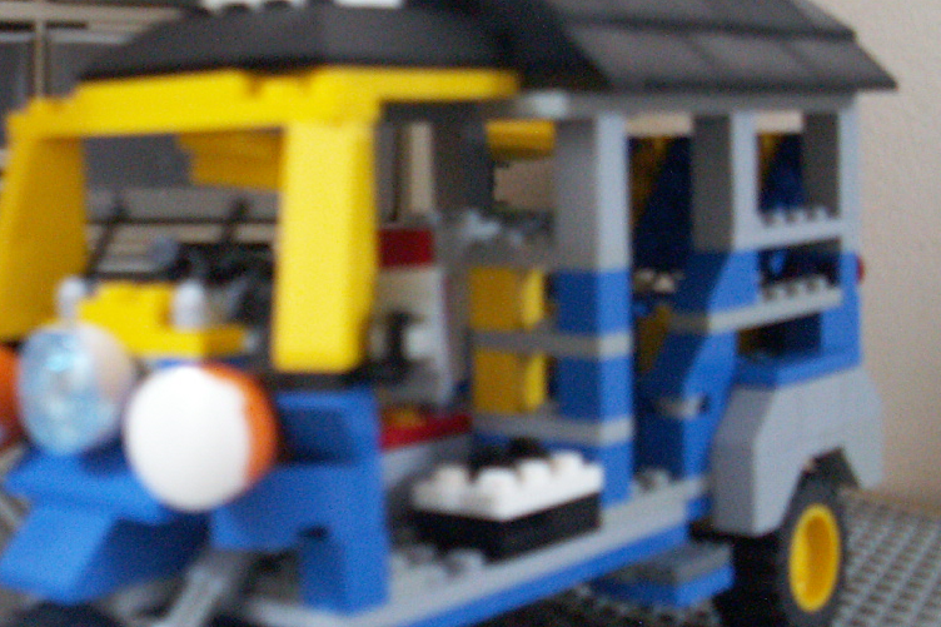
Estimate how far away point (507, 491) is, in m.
0.23
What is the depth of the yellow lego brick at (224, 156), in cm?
24.2
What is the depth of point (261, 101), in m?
0.21
